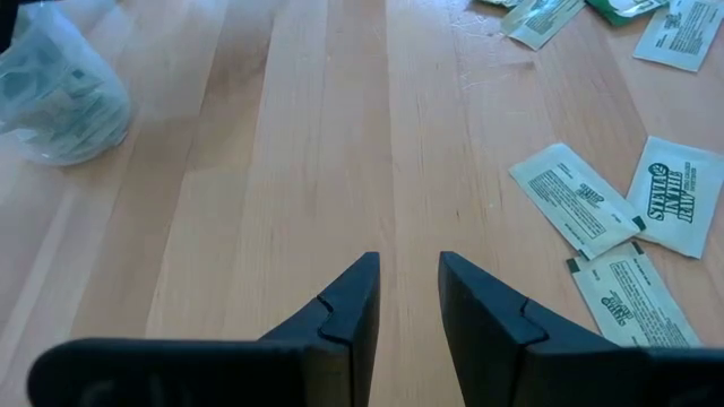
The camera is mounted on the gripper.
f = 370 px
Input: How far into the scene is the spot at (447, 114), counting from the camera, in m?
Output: 0.228
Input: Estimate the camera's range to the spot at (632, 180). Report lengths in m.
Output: 0.188
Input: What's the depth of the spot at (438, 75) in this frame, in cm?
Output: 24.3
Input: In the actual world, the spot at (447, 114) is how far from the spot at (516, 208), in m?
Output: 0.074
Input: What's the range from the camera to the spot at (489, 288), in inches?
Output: 3.1
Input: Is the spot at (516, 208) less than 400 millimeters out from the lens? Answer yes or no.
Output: yes
